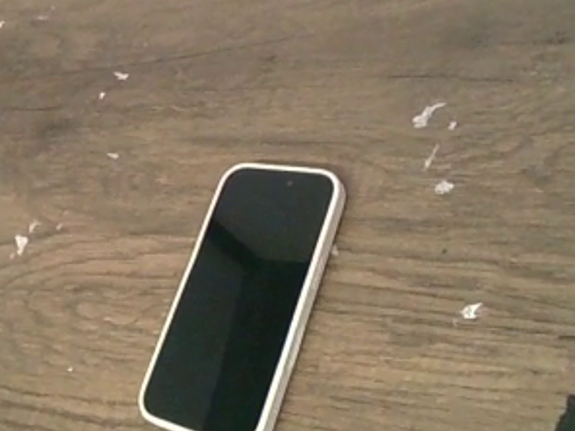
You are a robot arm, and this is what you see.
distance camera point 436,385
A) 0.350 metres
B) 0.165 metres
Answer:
A
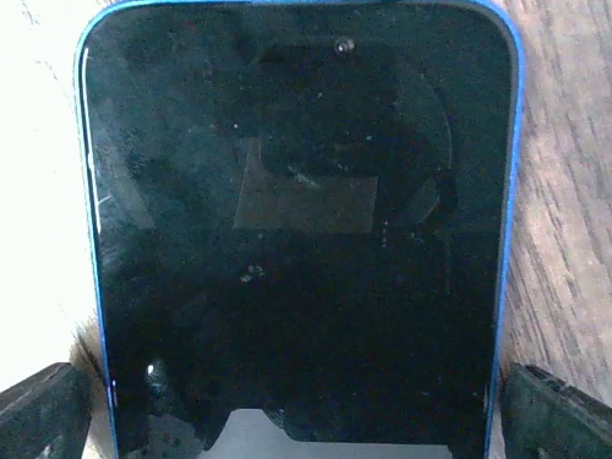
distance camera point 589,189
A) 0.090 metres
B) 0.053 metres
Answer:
A
